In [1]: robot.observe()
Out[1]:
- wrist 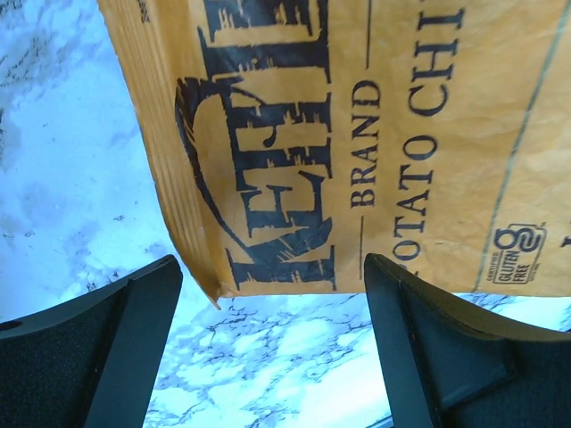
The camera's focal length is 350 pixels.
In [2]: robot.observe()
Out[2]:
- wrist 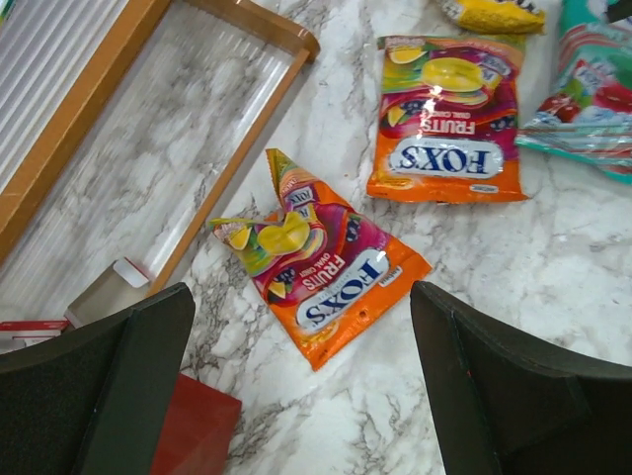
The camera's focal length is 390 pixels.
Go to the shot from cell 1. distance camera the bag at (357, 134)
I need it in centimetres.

Around 13.2 centimeters.

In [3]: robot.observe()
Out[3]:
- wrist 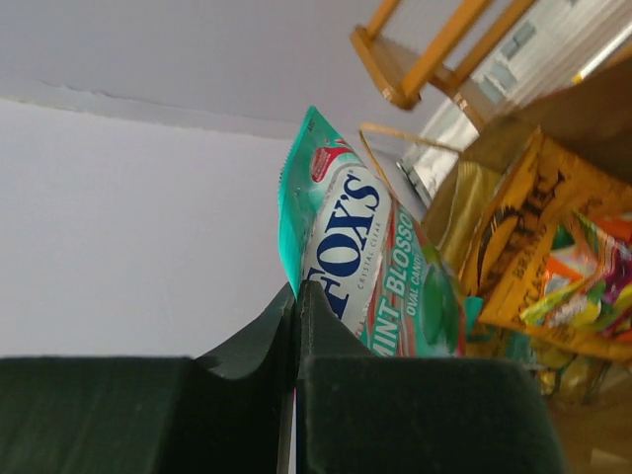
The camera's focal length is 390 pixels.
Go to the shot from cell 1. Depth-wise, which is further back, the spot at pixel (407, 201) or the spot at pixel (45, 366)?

The spot at pixel (407, 201) lies farther out.

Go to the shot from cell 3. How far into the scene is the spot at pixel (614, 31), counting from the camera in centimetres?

Depth: 31.2 centimeters.

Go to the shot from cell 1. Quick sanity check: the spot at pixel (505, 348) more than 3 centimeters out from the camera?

yes

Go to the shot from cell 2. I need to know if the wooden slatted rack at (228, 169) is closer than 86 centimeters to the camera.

yes

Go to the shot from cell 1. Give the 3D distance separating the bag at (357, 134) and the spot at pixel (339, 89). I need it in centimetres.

Straight line: 1.8 centimeters.

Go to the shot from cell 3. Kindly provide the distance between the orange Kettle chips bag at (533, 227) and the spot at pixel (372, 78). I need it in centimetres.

Around 19.4 centimeters, point to point.

